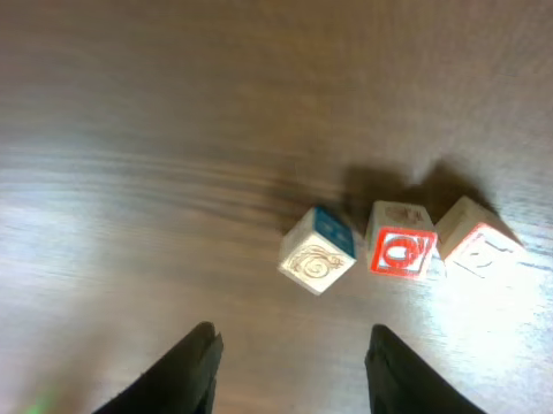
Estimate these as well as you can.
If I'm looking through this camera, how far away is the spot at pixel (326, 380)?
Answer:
29.6cm
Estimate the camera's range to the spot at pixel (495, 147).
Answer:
20.0cm
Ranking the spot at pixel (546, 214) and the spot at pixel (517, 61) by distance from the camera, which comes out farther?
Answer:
The spot at pixel (546, 214)
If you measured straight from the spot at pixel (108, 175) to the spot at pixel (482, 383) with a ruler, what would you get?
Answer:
30.6cm
